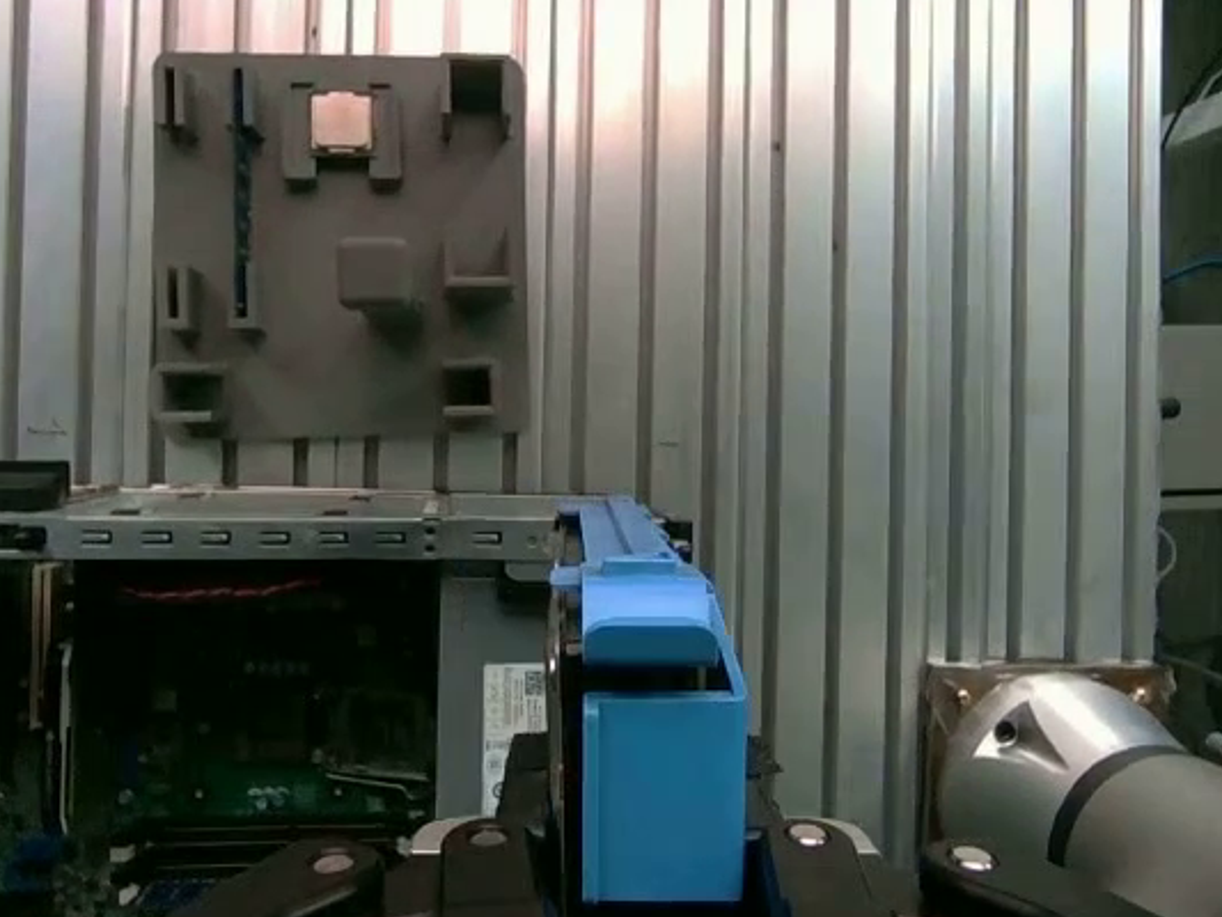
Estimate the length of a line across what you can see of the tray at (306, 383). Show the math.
Real span ≈ 21.8 cm
Edge pixels: (340, 56), (340, 436)
Span in the image = 436 − 56 = 380 px
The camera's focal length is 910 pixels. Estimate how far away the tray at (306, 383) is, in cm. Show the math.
Distance = focal length × real span / span in the image = 910 × 21.8 / 380 = 52.2 cm
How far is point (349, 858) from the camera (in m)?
0.107
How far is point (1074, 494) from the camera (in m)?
0.578
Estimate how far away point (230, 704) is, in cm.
49.6
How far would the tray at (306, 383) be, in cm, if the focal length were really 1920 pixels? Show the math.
Distance = focal length × real span / span in the image = 1920 × 21.8 / 380 = 110.1 cm
